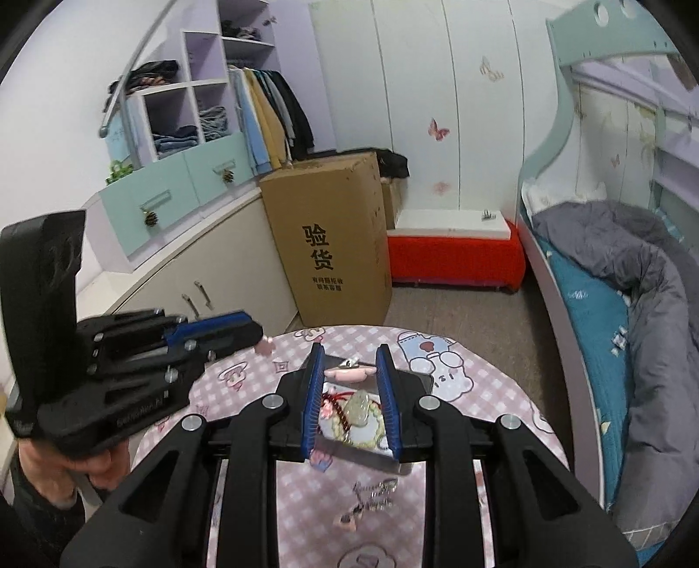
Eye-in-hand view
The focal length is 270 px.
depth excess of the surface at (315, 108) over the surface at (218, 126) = 0.360m.
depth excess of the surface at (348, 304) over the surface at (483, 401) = 1.024m.
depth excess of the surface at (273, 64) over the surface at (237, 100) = 0.215m.
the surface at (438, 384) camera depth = 0.306m.
